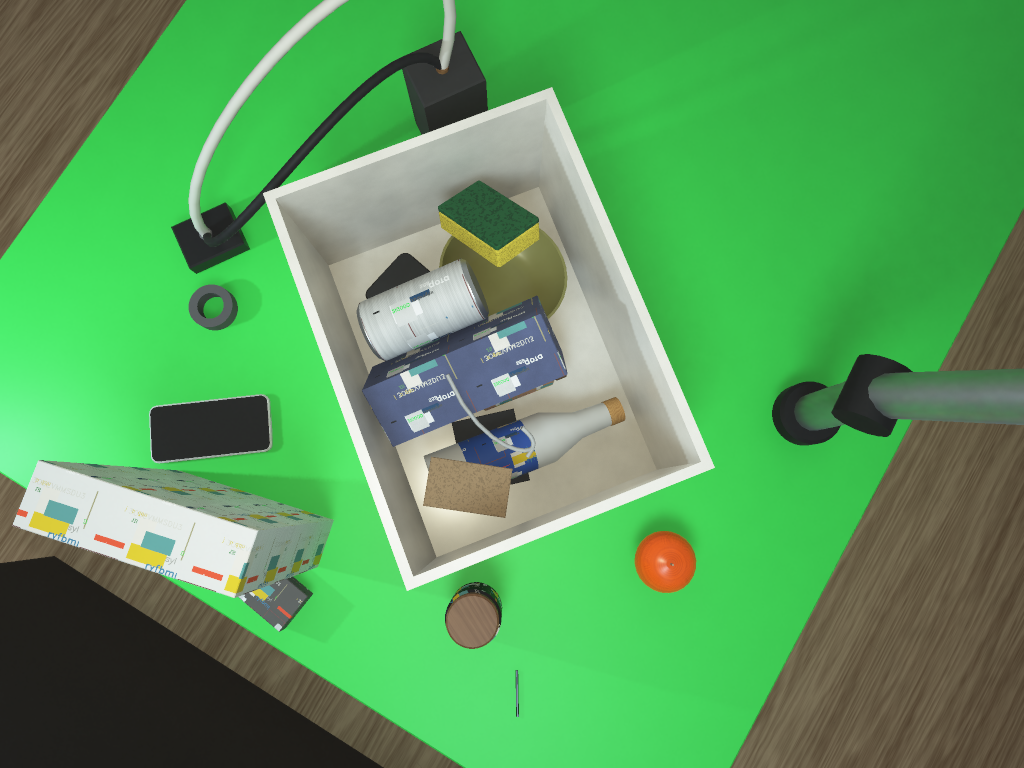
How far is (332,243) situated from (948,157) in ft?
2.56

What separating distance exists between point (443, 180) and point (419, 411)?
0.855 feet

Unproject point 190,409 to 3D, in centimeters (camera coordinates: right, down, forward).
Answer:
(-38.6, 3.1, 92.2)

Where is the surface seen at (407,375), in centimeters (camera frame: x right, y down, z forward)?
(-10.4, -0.8, 76.2)

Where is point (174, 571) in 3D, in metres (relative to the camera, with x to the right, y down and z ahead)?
(-0.278, 0.154, 0.632)

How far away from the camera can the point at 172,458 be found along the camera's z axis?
91.3 cm

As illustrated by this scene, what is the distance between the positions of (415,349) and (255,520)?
0.24m

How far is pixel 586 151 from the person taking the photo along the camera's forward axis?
38.49 inches

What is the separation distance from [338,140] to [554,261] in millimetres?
339

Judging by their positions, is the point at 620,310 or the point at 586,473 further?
the point at 586,473

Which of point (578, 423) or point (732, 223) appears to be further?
point (732, 223)

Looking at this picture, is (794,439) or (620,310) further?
(794,439)

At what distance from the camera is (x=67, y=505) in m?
0.64

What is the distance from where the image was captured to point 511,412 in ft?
2.96

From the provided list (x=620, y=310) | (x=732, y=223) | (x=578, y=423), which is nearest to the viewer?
(x=620, y=310)

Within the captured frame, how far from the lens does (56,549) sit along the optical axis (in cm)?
150.4

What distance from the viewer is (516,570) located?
903mm

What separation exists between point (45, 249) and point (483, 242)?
1.890 feet

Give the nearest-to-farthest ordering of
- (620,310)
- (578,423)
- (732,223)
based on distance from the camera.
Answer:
(620,310)
(578,423)
(732,223)

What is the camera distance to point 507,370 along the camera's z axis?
762 mm

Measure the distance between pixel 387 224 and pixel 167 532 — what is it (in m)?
0.43

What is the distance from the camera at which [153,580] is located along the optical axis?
1496 mm

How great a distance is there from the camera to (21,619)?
1.20 m
